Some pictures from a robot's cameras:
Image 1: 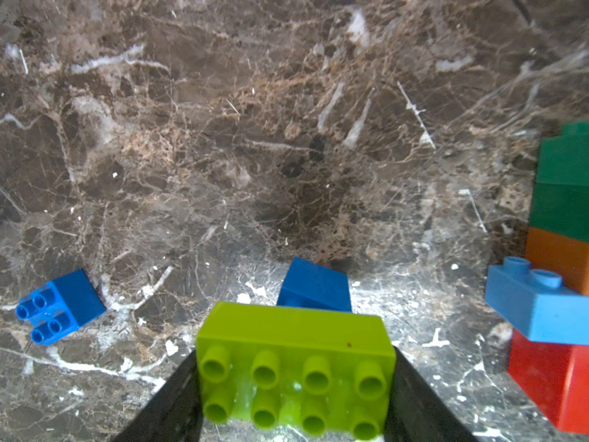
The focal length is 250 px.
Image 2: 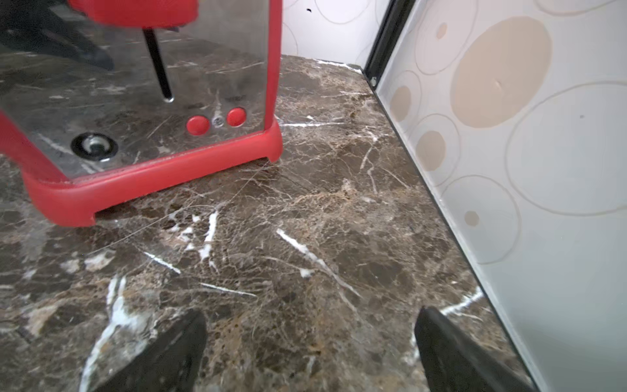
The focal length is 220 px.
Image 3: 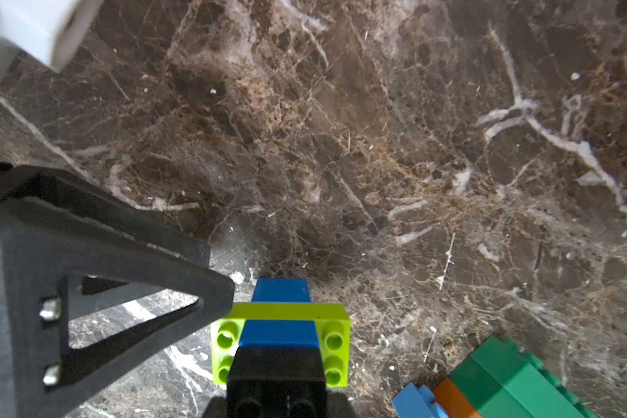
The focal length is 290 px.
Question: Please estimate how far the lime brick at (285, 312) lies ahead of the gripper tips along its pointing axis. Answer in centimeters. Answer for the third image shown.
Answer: 4.7 centimetres.

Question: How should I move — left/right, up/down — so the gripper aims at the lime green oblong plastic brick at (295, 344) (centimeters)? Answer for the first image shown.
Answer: 0.0 centimetres right / 2.1 centimetres up.

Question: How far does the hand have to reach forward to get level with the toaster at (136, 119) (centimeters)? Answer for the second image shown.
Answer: 7.2 centimetres.

